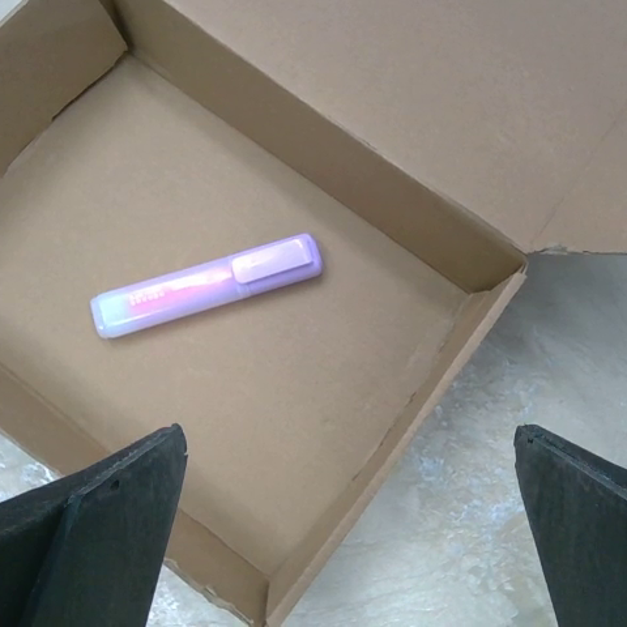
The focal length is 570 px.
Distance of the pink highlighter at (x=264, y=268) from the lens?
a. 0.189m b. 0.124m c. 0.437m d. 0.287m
d. 0.287m
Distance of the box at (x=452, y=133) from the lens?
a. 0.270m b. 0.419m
a. 0.270m
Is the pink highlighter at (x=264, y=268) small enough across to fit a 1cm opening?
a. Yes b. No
b. No
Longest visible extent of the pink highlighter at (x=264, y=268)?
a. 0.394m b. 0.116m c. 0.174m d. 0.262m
b. 0.116m
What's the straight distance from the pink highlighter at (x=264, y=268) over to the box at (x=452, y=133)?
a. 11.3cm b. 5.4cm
a. 11.3cm
